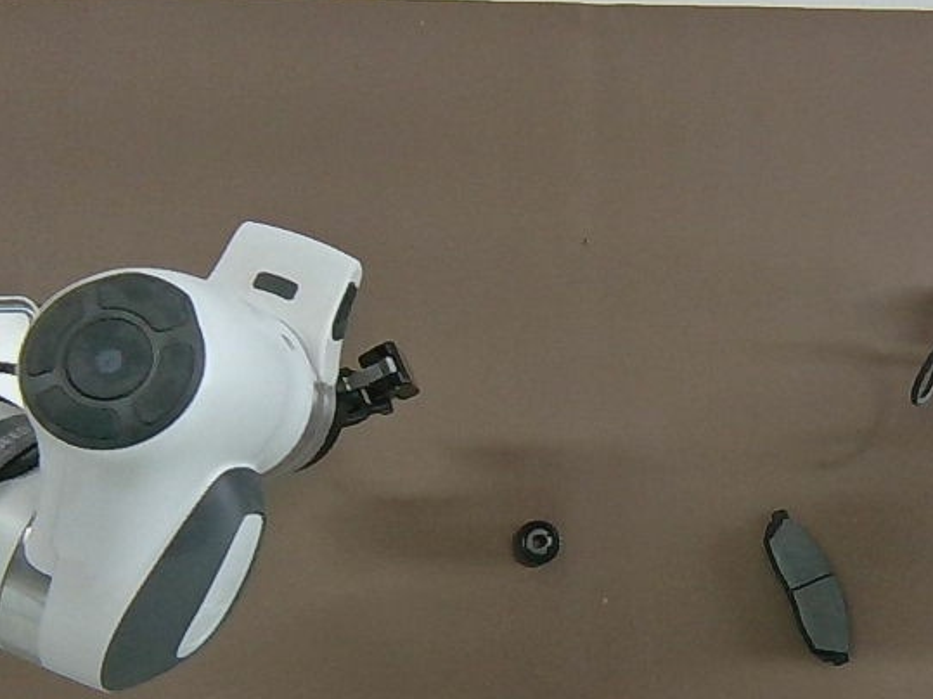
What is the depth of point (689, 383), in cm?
89.0
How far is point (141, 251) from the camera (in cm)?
89.4
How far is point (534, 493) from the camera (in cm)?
87.8
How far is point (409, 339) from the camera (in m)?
0.891
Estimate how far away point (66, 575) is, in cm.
47.4
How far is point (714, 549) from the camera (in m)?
0.873
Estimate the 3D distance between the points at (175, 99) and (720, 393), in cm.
48.1
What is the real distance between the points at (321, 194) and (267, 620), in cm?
32.4
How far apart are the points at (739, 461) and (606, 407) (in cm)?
10.7
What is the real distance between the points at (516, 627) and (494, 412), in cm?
16.0
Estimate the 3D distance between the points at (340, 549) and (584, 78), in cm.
40.9
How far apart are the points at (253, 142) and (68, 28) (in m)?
0.175
